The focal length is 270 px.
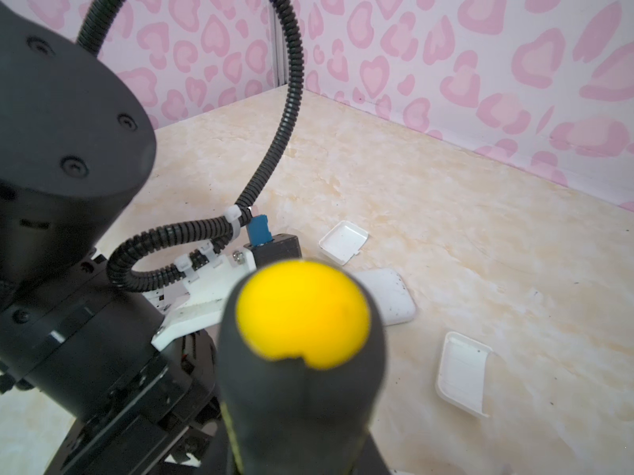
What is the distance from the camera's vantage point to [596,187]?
0.42 metres

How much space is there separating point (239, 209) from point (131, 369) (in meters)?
0.09

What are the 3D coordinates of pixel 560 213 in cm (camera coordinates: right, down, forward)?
(30.9, -2.9, 37.8)

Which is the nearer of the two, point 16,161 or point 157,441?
point 16,161

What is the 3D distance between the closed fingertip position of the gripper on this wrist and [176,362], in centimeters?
5.4

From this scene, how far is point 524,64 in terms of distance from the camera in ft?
1.37

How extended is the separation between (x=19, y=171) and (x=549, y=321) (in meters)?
0.36

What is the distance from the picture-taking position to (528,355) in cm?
24.5

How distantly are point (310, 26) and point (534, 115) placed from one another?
497mm

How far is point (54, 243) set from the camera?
0.235ft

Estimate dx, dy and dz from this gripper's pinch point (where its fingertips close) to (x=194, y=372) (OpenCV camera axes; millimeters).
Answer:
(-48, 10, 29)

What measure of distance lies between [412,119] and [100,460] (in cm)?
62.5

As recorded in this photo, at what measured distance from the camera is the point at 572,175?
0.44 m

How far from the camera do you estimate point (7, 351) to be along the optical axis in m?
0.10

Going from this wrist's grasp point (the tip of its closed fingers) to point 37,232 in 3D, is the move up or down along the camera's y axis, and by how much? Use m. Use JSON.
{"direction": "up", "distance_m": 0.052}

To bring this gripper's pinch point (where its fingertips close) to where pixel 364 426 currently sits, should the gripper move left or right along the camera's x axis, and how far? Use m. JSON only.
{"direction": "right", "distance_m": 0.019}

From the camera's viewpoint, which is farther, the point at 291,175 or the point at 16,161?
the point at 291,175

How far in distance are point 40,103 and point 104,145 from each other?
0.02 meters

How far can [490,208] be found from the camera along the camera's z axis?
37.9 centimetres

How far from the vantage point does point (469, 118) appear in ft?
1.63

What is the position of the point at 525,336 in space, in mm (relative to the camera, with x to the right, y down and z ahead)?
(182, 82, 257)

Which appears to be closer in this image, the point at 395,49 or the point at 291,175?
the point at 291,175

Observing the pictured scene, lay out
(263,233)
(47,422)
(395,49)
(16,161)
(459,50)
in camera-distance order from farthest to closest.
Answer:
1. (395,49)
2. (459,50)
3. (47,422)
4. (263,233)
5. (16,161)

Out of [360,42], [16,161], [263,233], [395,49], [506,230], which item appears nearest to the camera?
[16,161]

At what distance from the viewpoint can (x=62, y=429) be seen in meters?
0.18

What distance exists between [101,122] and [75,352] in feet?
0.30

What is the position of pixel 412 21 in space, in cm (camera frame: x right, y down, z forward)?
(16.5, -35.5, 49.0)
